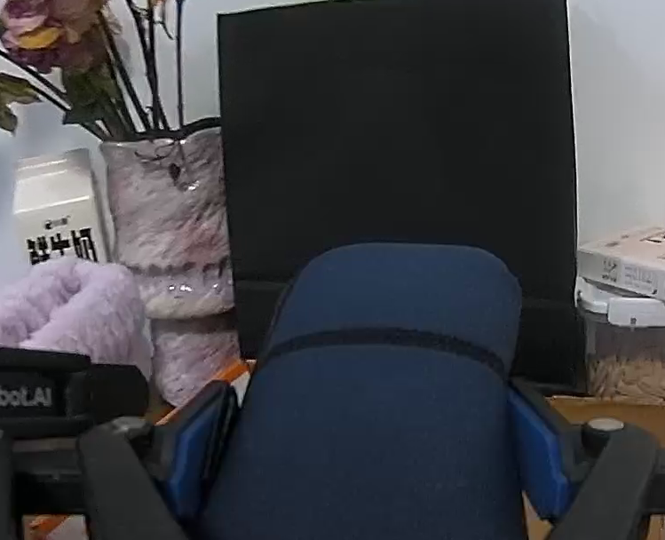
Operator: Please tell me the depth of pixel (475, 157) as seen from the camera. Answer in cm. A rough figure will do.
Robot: 40 cm.
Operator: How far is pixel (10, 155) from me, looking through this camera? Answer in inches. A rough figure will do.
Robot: 29 in.
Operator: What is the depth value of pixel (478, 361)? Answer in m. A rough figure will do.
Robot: 0.13 m.
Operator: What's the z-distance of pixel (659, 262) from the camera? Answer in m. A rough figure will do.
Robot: 0.39 m.
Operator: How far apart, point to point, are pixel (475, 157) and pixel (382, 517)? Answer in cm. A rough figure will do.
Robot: 34 cm.
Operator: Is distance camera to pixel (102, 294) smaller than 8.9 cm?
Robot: No.
